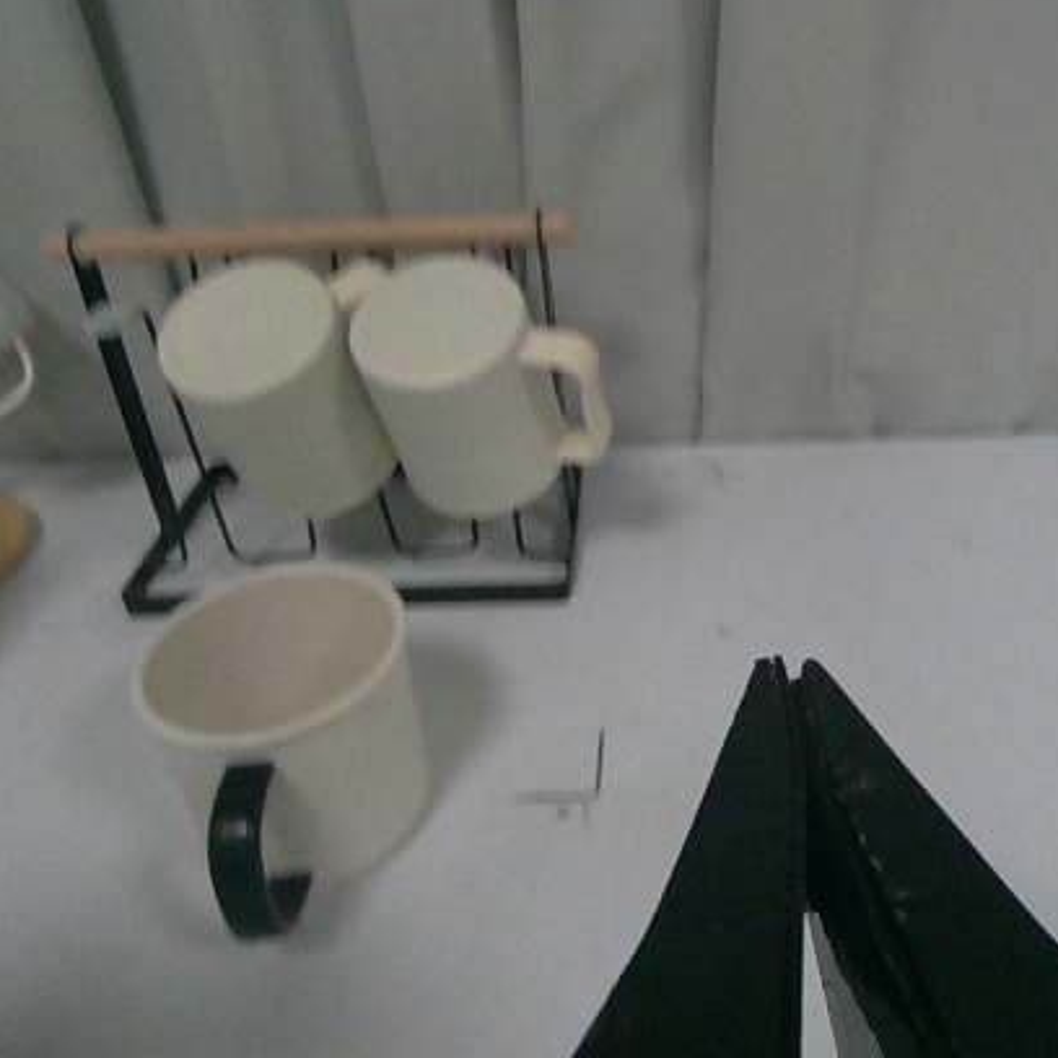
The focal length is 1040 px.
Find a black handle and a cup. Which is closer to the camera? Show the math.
Black handle: at (260, 903), depth ≈ 31.9 cm
Cup: at (273, 688), depth ≈ 42.2 cm
Compare the depths: 31.9 < 42.2
Closer: black handle
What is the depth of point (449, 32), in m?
0.48
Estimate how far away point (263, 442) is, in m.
0.44
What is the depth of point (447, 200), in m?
0.53
